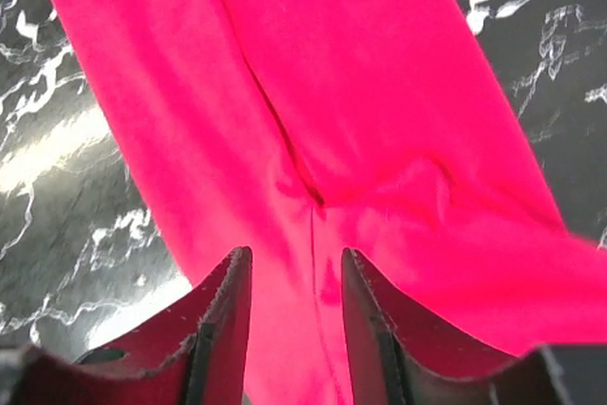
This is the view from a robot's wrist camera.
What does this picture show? It shows a gripper's two dark fingers above a bright pink piece of fabric spread on a black marbled surface.
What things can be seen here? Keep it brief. Bright pink fabric, a black marbled surface, gripper fingers
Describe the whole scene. A plain, bright pink piece of fabric lies on a shiny black surface with white marble-like veins. It has a seam or fold running along it and some wrinkles on the right. Two dark gripper fingers reach in from the bottom of the view, over the fabric.
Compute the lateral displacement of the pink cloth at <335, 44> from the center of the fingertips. 0.8 inches to the right
